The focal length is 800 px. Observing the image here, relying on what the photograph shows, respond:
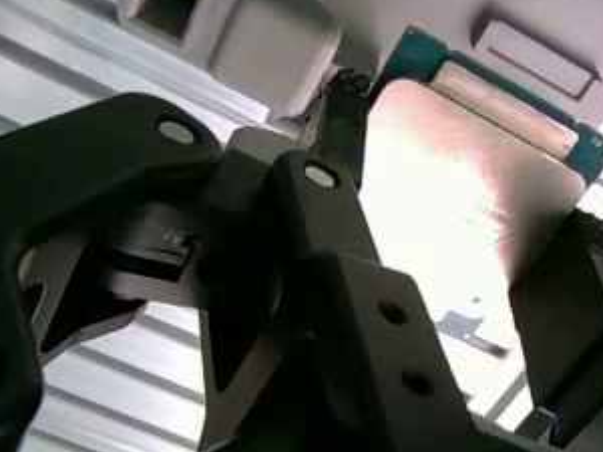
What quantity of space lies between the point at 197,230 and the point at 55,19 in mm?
304

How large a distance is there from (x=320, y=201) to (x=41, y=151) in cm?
3.3

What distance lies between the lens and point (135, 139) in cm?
10.2

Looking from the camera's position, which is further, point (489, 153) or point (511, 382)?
point (511, 382)

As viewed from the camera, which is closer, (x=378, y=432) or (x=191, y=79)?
(x=378, y=432)

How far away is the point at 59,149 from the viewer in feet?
0.311

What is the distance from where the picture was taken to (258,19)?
0.214m

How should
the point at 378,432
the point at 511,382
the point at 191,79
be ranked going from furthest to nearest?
the point at 511,382, the point at 191,79, the point at 378,432

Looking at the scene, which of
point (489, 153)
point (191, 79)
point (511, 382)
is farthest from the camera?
point (511, 382)

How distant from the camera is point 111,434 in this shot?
516 mm

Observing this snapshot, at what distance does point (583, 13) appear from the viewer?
334 mm

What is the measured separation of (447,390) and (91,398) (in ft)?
1.492

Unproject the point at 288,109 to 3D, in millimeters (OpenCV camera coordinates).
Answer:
(-3, -33, 226)

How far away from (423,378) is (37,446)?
50.1cm

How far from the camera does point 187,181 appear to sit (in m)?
0.104

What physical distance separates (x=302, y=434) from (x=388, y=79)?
76 mm

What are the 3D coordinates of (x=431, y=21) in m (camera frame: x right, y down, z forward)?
(0.057, -0.090, 0.347)

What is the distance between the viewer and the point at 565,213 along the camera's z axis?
14.3cm

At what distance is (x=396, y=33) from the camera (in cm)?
35.2

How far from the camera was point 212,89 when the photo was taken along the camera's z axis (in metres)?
0.385

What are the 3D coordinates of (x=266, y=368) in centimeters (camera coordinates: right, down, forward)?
(-0.4, 1.7, 9.4)

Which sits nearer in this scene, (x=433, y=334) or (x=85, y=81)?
(x=433, y=334)

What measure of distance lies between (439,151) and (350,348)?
0.068 m
